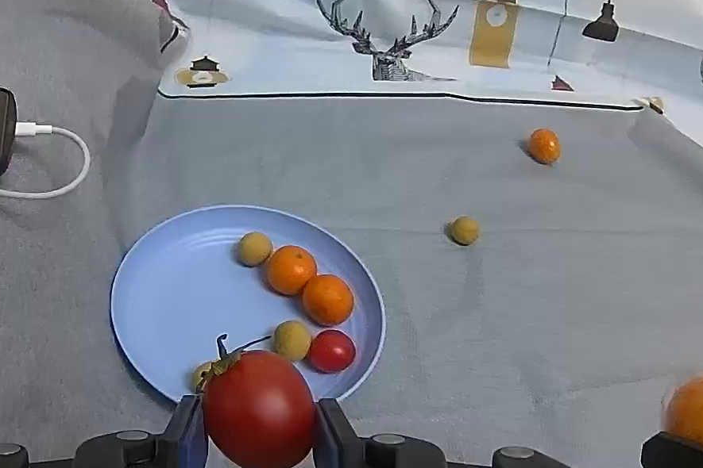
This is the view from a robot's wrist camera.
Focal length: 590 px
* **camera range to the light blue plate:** 44.1 cm
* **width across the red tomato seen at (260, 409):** 2.6 cm
